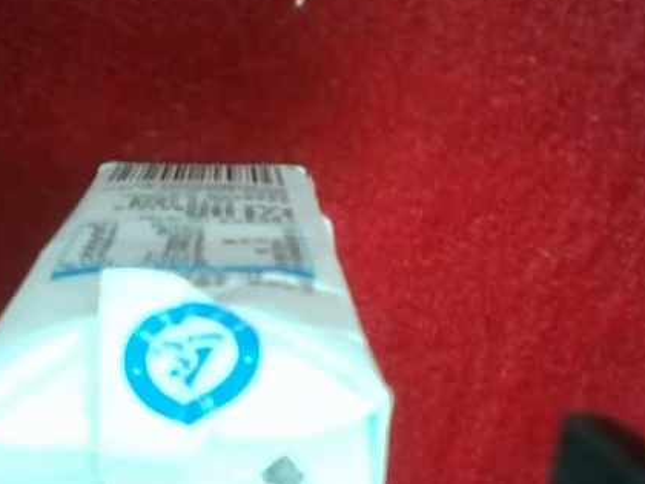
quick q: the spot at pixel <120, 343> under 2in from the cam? No.
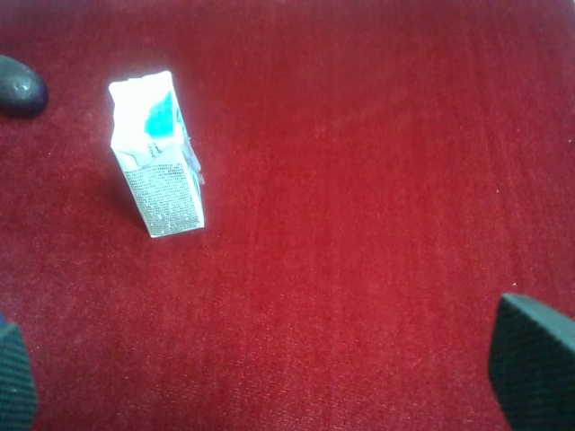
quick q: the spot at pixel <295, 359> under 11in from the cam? No.
